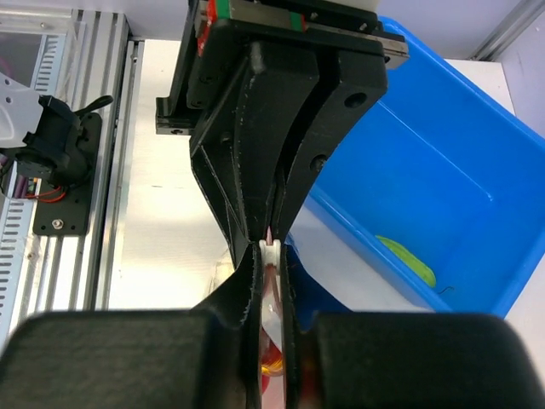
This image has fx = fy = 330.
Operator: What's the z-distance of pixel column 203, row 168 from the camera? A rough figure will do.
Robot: 18 cm
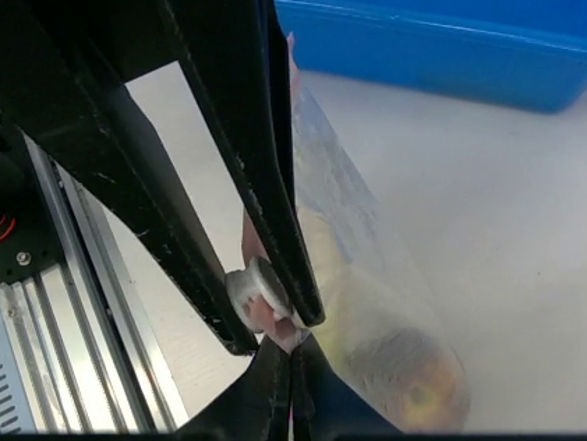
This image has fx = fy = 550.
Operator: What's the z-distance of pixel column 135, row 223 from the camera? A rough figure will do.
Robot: 11 cm
